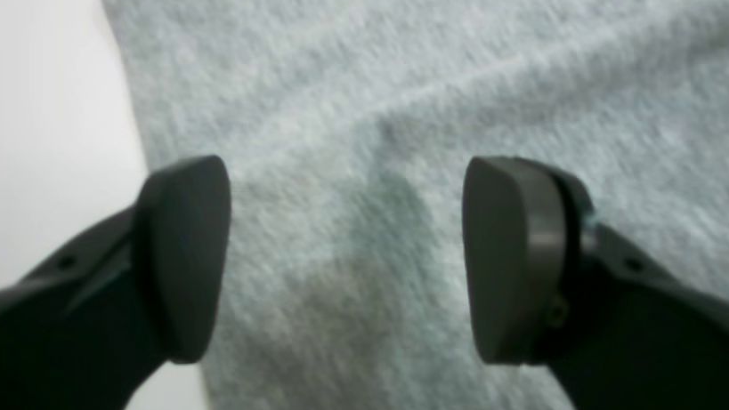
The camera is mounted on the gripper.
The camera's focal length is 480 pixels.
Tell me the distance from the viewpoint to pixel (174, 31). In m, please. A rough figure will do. Its depth is about 0.18 m.
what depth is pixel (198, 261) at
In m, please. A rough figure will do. Around 0.10 m.
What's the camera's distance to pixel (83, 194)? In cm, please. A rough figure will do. Somewhere near 17 cm.
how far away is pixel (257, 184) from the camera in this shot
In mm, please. Close to 147 mm.
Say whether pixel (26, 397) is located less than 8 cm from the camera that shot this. Yes
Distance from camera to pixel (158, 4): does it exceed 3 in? Yes
